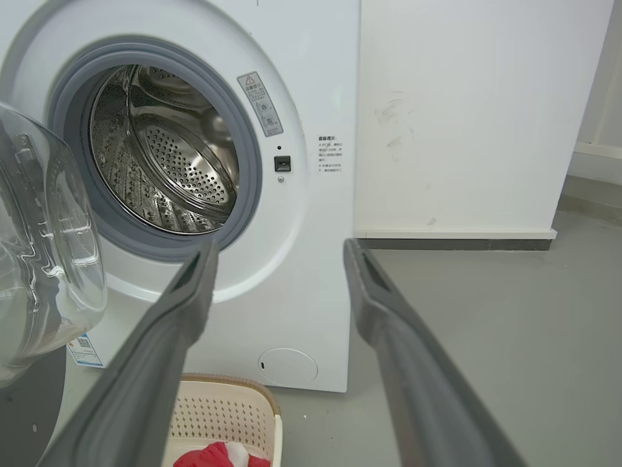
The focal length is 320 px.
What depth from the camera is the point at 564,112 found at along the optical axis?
0.94 m

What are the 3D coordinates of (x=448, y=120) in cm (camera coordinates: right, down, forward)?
(38.7, -32.2, 95.8)

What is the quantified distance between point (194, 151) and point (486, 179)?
86.7cm

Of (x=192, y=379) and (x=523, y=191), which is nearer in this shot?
(x=192, y=379)

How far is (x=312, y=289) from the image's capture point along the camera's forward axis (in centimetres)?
52.3

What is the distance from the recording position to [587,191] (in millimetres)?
1388

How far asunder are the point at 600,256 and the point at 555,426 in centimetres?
73.1

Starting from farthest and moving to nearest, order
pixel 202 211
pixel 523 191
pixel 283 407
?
pixel 523 191
pixel 202 211
pixel 283 407

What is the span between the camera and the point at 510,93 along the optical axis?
36.19 inches

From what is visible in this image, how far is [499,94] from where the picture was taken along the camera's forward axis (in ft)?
3.02

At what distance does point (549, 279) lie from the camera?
99.6cm

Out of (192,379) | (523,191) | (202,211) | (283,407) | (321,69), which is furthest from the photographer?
(523,191)

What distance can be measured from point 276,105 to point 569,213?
1429 mm

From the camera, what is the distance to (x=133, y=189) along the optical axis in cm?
76.5

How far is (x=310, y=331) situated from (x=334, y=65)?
0.42 m

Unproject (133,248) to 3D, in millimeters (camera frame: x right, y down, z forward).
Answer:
(-310, 25, 527)

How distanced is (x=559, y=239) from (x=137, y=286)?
1339 mm

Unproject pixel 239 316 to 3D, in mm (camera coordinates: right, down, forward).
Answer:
(-129, 148, 563)

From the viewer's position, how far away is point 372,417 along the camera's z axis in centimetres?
63.2

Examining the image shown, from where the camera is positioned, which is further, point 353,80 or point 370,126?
point 370,126

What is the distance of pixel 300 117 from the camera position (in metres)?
0.40

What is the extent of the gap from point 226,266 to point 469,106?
82.0 centimetres

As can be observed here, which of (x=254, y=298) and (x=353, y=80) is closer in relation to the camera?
(x=353, y=80)
